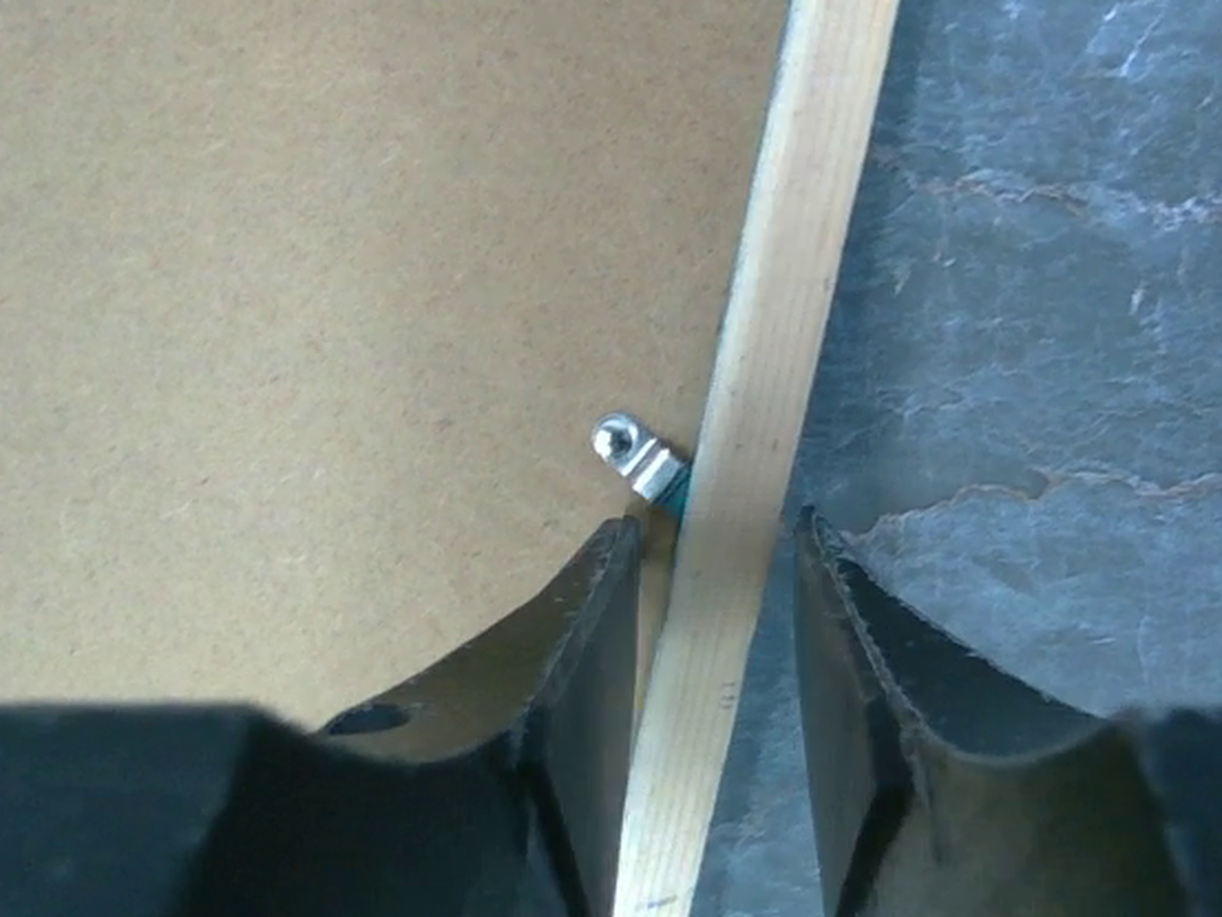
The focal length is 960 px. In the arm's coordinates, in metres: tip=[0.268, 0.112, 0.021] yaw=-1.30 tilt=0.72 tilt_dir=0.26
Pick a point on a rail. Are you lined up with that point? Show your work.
Rail: at (798, 228)
Where the gripper would land, going straight down: (716, 526)
Error right in the picture ≈ 0.012 m
Error up in the picture ≈ 0.047 m
Picture right, in the arm's axes = (cos(yaw), sin(yaw)) = (cos(-1.30), sin(-1.30)) = (0.267, -0.964)
Picture up, in the arm's axes = (-sin(yaw), cos(yaw)) = (0.964, 0.267)
Move = error right × picture right + error up × picture up = 0.012 × (0.267, -0.964) + 0.047 × (0.964, 0.267) = (0.049, 0.001) m
Goal = tip + move = (0.268, 0.112) + (0.049, 0.001) = (0.317, 0.113) m
Distance to move = √(0.049² + 0.001²) = 0.049 m
Lined up (within 0.02 m)? 0.049 ≥ 0.02, so no
